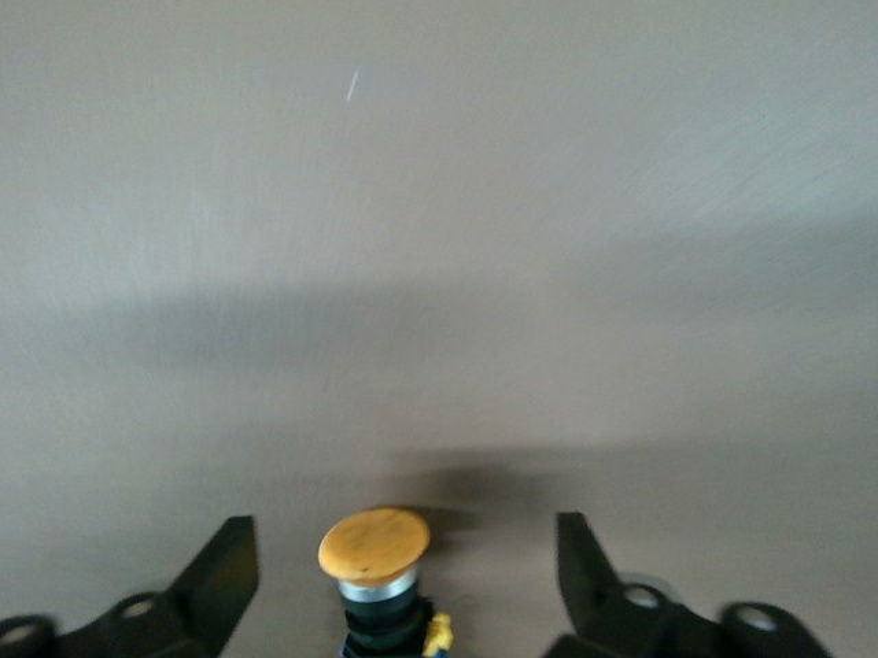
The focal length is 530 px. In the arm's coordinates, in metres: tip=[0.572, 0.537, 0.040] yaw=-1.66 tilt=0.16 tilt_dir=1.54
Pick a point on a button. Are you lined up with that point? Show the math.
Button: pixel (373, 547)
Spot straight below the gripper: (427, 478)
Gap right in the image ≈ -0.016 m
Gap up in the image ≈ -0.016 m
Image right, in the arm's axes = (cos(yaw), sin(yaw)) = (cos(-1.66), sin(-1.66)) = (-0.089, -0.996)
Image up, in the arm's axes = (-sin(yaw), cos(yaw)) = (0.996, -0.089)
Move = gap right × image right + gap up × image up = -0.016 × (-0.089, -0.996) + (-0.016) × (0.996, -0.089) = (-0.015, 0.017) m
Target = tip + move = (0.572, 0.537) + (-0.015, 0.017) = (0.557, 0.554) m
Length of the move = √((-0.015)² + 0.017²) = 0.023 m
Lined up (within 0.02 m)? 0.023 ≥ 0.02, so no
